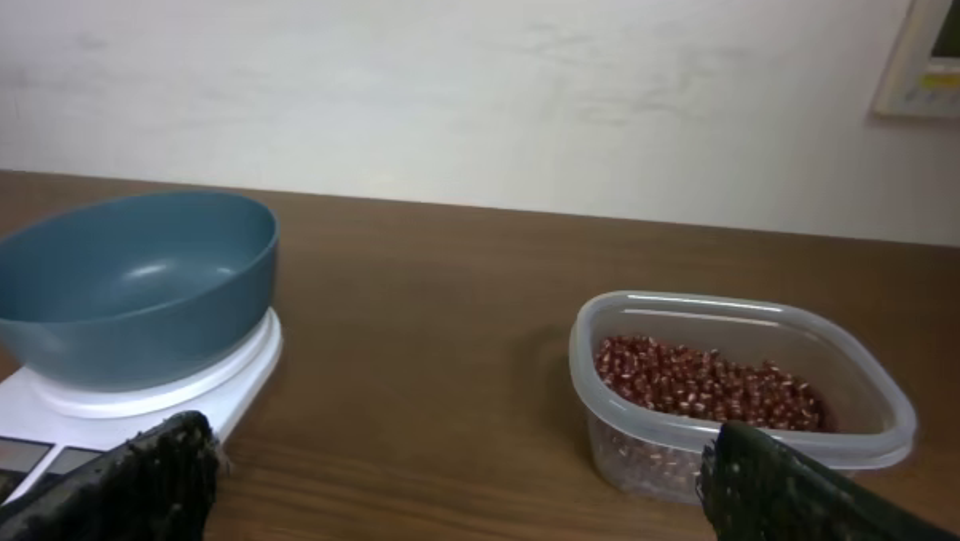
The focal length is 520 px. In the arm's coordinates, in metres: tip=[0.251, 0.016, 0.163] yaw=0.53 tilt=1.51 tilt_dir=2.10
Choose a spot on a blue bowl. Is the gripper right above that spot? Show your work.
Blue bowl: at (118, 294)
Going straight down, the gripper lands: below the picture
Offset right in the picture ≈ -0.253 m
Offset up in the picture ≈ 0.242 m
Picture right, in the arm's axes = (cos(yaw), sin(yaw)) = (cos(0.53), sin(0.53)) = (0.863, 0.506)
Picture up, in the arm's axes = (-sin(yaw), cos(yaw)) = (-0.506, 0.863)
Move = offset right · picture right + offset up · picture up = -0.253 · (0.863, 0.506) + 0.242 · (-0.506, 0.863) = (-0.341, 0.081) m
Target = tip + move = (0.251, 0.016) + (-0.341, 0.081) = (-0.090, 0.097) m
Length of the move = √((-0.341)² + 0.081²) = 0.350 m
Lined up (within 0.02 m)? 0.350 ≥ 0.02, so no
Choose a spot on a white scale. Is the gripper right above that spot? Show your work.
White scale: at (42, 426)
Going straight down, the gripper lands: below the picture
Offset right in the picture ≈ -0.243 m
Offset up in the picture ≈ 0.141 m
Picture right, in the arm's axes = (cos(yaw), sin(yaw)) = (cos(0.53), sin(0.53)) = (0.863, 0.506)
Picture up, in the arm's axes = (-sin(yaw), cos(yaw)) = (-0.506, 0.863)
Move = offset right · picture right + offset up · picture up = -0.243 · (0.863, 0.506) + 0.141 · (-0.506, 0.863) = (-0.281, -0.001) m
Target = tip + move = (0.251, 0.016) + (-0.281, -0.001) = (-0.030, 0.015) m
Length of the move = √((-0.281)² + (-0.001)²) = 0.281 m
Lined up (within 0.02 m)? 0.281 ≥ 0.02, so no
